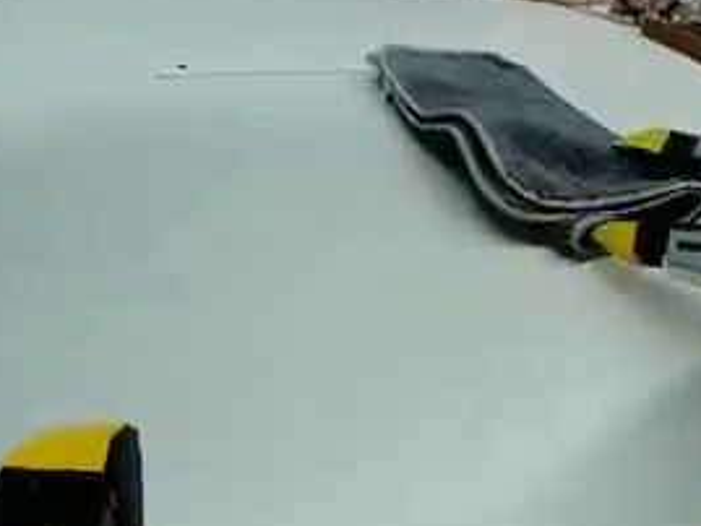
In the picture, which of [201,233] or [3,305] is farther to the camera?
[201,233]

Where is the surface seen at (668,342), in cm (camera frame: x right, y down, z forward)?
(18.6, 5.3, 28.8)

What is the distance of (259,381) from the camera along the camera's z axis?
24.7 cm

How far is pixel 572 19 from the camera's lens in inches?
48.34

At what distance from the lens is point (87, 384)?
22.9 cm

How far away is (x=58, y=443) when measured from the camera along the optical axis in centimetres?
9.9

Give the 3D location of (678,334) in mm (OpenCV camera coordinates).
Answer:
(198, 50, 295)

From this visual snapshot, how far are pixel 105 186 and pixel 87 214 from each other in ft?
0.123

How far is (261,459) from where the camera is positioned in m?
0.214

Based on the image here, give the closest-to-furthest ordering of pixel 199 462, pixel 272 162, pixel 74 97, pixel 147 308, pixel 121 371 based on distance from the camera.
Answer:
pixel 199 462 < pixel 121 371 < pixel 147 308 < pixel 272 162 < pixel 74 97

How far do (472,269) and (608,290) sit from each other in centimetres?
9.0

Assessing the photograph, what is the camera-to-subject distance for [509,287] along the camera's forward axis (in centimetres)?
32.1

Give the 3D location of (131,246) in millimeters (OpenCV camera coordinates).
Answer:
(-131, -7, 310)

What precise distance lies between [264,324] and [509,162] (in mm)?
207

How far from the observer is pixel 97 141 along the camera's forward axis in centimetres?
40.6

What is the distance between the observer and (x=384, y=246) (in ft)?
1.124

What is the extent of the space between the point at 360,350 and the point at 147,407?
10.7 centimetres

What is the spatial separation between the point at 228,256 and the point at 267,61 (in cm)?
36.8

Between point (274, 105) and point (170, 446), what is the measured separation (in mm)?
363

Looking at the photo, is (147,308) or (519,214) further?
(519,214)

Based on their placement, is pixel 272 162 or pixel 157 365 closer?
pixel 157 365

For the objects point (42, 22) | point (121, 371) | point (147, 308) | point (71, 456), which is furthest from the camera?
point (42, 22)

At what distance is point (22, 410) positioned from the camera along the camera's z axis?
8.23 inches
